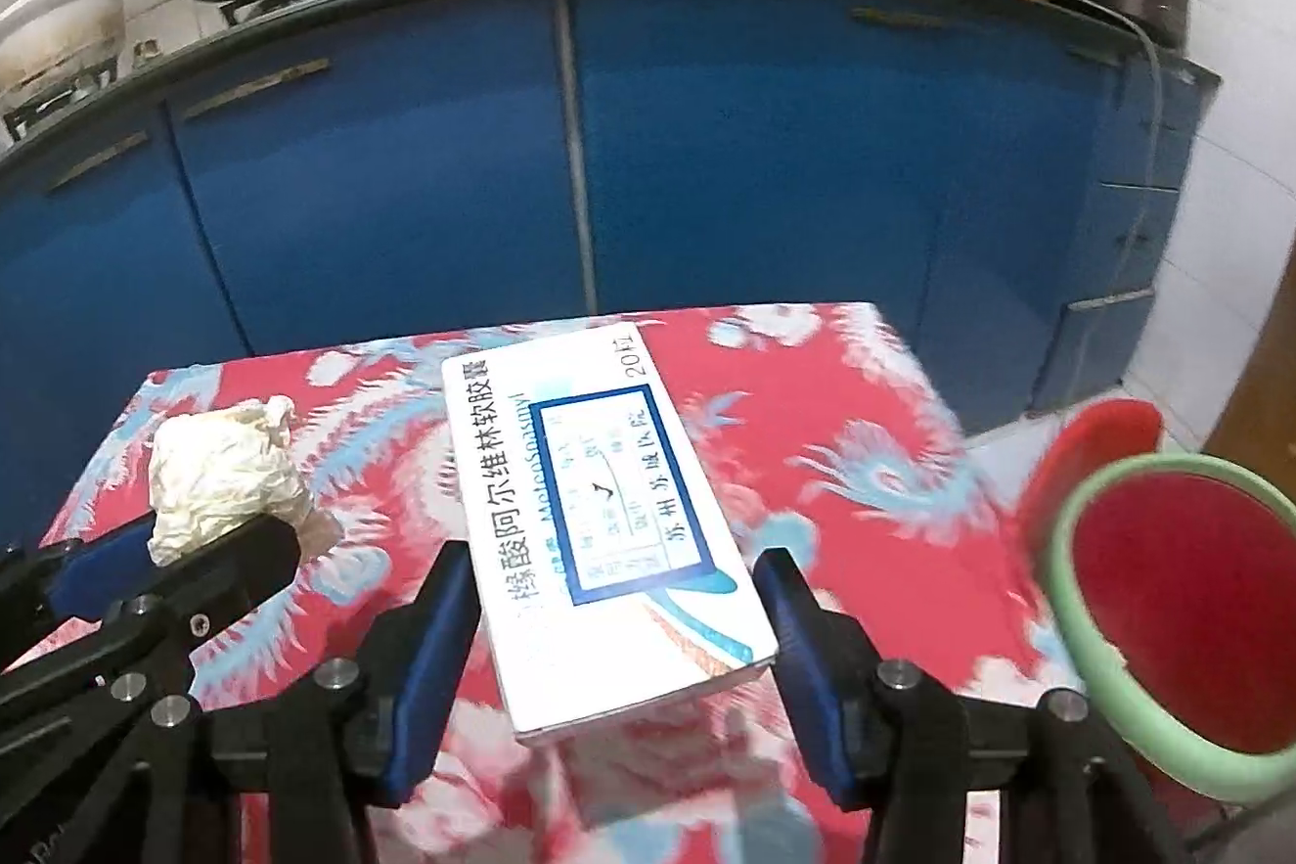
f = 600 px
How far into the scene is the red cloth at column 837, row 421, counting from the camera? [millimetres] ~287 mm
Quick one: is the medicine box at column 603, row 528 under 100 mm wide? yes
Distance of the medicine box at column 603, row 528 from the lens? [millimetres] ~105 mm
